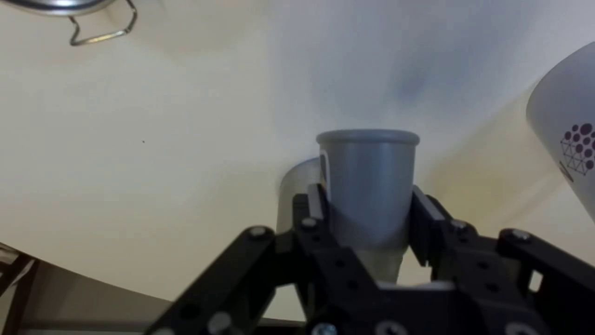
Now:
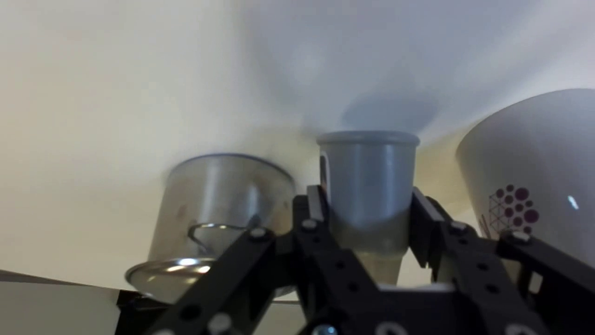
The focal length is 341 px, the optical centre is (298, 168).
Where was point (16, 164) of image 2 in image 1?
[178, 191]
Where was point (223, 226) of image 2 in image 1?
hidden
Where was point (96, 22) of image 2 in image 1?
[229, 70]
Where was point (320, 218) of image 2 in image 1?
on the gripper
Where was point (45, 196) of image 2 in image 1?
[195, 218]
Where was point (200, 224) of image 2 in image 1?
hidden
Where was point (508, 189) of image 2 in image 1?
[574, 128]
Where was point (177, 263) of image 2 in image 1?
hidden
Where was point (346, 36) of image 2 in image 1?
[395, 37]
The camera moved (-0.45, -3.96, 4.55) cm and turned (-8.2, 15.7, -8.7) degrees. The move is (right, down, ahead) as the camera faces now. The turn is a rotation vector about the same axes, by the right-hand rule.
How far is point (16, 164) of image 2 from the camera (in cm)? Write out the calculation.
Match in image 1: (178, 191)
Lens distortion: small
Corrected for the turn = (178, 191) rotated by (8.2, -15.7, 8.7) degrees = (59, 112)
Disparity in y = 112 - 164 = -52 px
Pixels from centre = 112 - 168 = -56 px
Depth = (focal length × move down - pixels from centre × move ahead) / disparity = (341 × (-3.96) - (-56) × 4.55) / (-52) = (-1350.36 - (-254.8)) / (-52) = -1095.56 / (-52) = 21.1 cm
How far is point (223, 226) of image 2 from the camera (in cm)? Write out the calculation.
Match in image 1: hidden, so can't triangulate
Depth ≈ 17.9 cm
